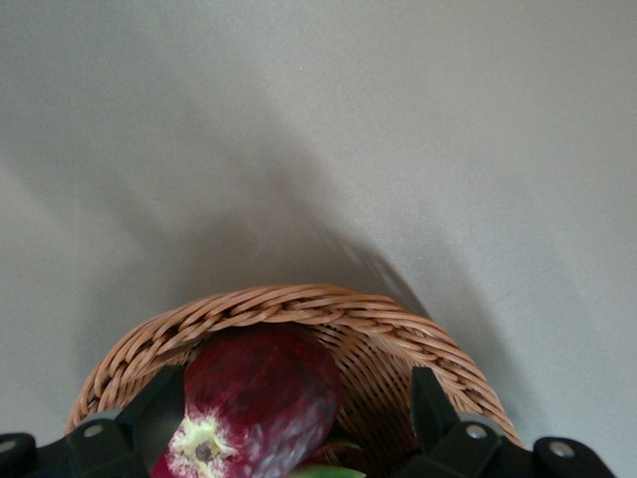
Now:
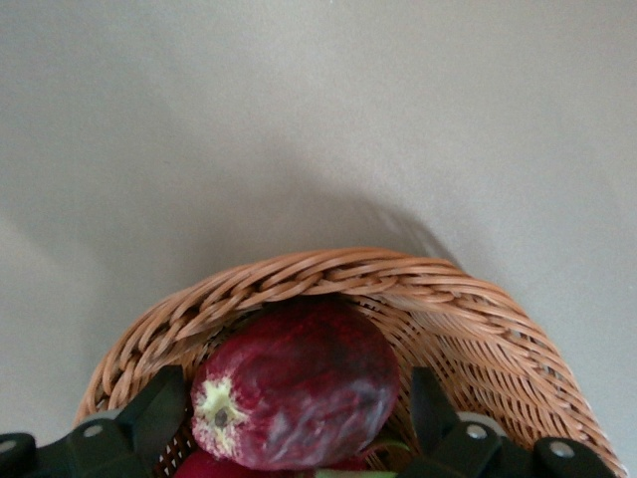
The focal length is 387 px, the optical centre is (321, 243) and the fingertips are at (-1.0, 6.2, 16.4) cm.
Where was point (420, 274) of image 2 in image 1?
[366, 308]
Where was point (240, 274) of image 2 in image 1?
[212, 302]
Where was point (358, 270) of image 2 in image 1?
[313, 303]
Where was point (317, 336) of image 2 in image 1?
[286, 366]
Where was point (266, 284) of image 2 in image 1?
[234, 311]
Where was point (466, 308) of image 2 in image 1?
[404, 338]
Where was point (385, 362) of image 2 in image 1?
[335, 380]
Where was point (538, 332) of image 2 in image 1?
[466, 360]
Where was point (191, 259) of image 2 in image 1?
[177, 278]
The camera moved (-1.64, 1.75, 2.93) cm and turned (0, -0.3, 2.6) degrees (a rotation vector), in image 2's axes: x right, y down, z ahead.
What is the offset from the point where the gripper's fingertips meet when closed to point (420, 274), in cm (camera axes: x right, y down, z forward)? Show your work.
Same point in image 1: (366, 308)
Lens distortion: small
Without the rotation = (366, 308) rotated by (0, 0.3, -2.6) degrees = (371, 306)
Disparity in x = 371 - 420 = -49 px
Pixels from centre = 371 - 321 = 50 px
Depth = (focal length × move right - pixels from centre × move ahead) / disparity = (387 × (-1.64) - 50 × 2.93) / (-49) = (-634.68 - 146.5) / (-49) = -781.18 / (-49) = 15.9 cm
Right of the camera = (x - centre x) × depth / focal length = (420 - 321) × 15.9 / 387 = 4.1 cm
Down from the camera = (y - centre y) × depth / focal length = (274 - 243) × 15.9 / 387 = 1.3 cm
From the fingertips = (right, down, depth) - fingertips = (4.1, 1.3, 15.9) - (-1.0, 6.2, 16.4) = (5.1, -4.9, -0.5) cm
Between the fingers? no
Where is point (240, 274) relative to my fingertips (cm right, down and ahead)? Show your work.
Same point in image 1: (212, 302)
Lens distortion: small
Without the rotation = (212, 302) rotated by (0, 0.3, -2.6) degrees = (217, 307)
Disparity in y = 307 - 274 = 33 px
Pixels from centre = 307 - 243 = 64 px
Depth = (focal length × move down - pixels from centre × move ahead) / disparity = (387 × 1.75 - 64 × 2.93) / 33 = (677.25 - 187.52) / 33 = 489.73 / 33 = 14.8 cm
Right of the camera = (x - centre x) × depth / focal length = (240 - 321) × 14.8 / 387 = -3.1 cm
Down from the camera = (y - centre y) × depth / focal length = (274 - 243) × 14.8 / 387 = 1.2 cm
From the fingertips = (right, down, depth) - fingertips = (-3.1, 1.2, 14.8) - (-1.0, 6.2, 16.4) = (-2.1, -5.0, -1.6) cm
Between the fingers? no
